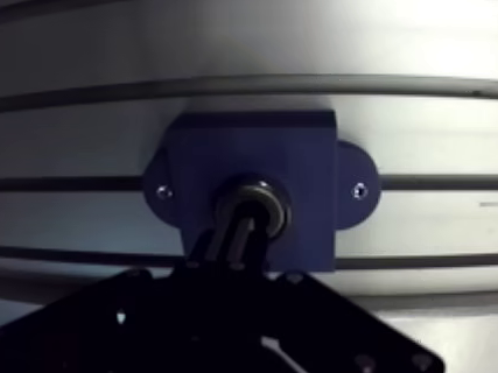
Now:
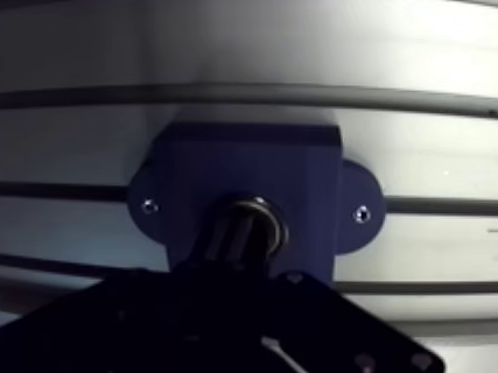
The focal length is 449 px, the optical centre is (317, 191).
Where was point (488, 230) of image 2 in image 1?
[479, 203]
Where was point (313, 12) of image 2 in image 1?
[306, 8]
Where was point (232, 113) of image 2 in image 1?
[236, 103]
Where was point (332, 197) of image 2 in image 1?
[330, 175]
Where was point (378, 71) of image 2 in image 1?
[368, 59]
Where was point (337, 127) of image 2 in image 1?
[333, 111]
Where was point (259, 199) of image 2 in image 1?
[262, 183]
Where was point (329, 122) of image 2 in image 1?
[325, 108]
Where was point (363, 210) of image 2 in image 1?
[360, 187]
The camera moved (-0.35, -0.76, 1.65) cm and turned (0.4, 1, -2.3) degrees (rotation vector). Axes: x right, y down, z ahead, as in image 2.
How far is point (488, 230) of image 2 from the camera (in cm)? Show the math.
Match in image 1: (479, 203)
Lens distortion: too large to triangulate
Depth by eye ≈ 21.4 cm
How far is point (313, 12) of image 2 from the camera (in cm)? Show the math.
Match in image 1: (306, 8)
Lens distortion: too large to triangulate
Depth by eye ≈ 16.8 cm
